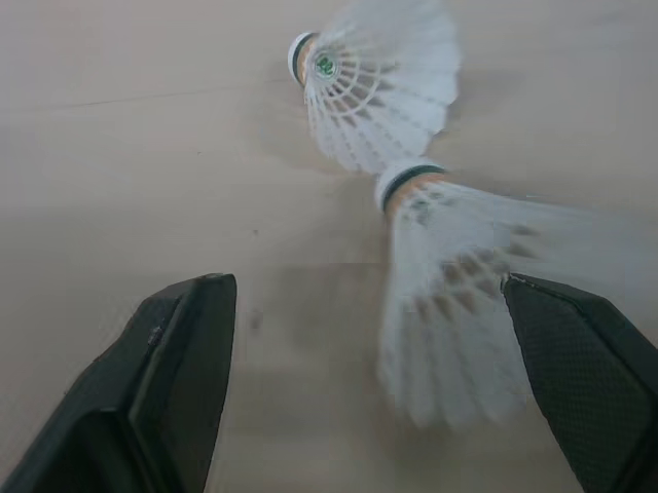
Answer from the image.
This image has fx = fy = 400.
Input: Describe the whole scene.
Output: Two white shuttlecocks with dark green and orange bands lie on a pale beige surface, one near the top and the other closer to the camera on the right. Two dark gripper fingers reach in from the lower left and lower right corners, and the nearer shuttlecock is partly hidden by the right finger.
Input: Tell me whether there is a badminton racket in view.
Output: No, there is no badminton racket in view.
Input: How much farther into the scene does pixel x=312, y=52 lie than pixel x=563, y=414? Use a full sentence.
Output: From the viewpoint, pixel x=312, y=52 is farther than pixel x=563, y=414 by approximately 8.3 cm.
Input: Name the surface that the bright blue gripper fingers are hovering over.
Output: The fingers are black; a pale, light-coloured surface.
